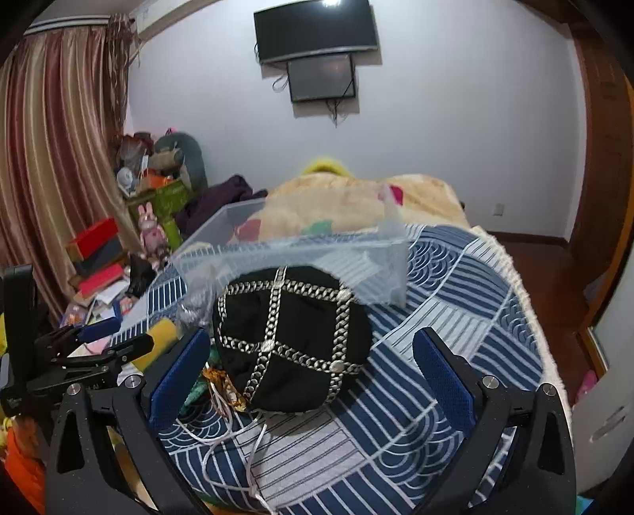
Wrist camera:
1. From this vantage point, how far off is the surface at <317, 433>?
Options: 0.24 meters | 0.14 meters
0.14 meters
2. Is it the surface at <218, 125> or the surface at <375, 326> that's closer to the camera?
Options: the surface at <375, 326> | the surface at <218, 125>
the surface at <375, 326>
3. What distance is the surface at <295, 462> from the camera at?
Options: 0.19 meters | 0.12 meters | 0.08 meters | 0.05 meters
0.12 meters
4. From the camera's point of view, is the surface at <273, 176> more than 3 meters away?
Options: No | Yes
No
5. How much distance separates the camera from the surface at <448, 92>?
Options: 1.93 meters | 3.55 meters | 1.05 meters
1.05 meters
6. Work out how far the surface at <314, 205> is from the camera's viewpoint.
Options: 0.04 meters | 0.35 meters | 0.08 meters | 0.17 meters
0.35 meters
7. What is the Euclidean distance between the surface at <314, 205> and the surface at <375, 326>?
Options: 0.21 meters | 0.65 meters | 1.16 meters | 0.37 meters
0.21 meters
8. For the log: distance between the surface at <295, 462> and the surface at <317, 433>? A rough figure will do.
0.03 meters
